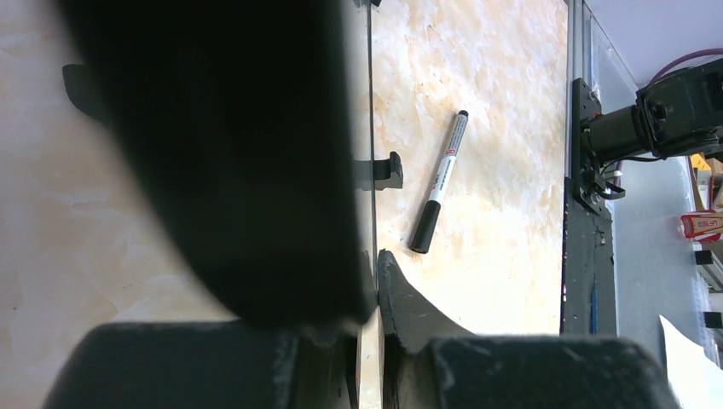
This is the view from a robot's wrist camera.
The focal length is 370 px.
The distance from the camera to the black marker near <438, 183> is 278 mm.
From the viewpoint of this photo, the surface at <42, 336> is 133 mm away.
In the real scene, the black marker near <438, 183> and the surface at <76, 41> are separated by 223 mm, point to point.
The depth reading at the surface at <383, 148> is 260 mm.
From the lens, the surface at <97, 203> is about 151 mm away.
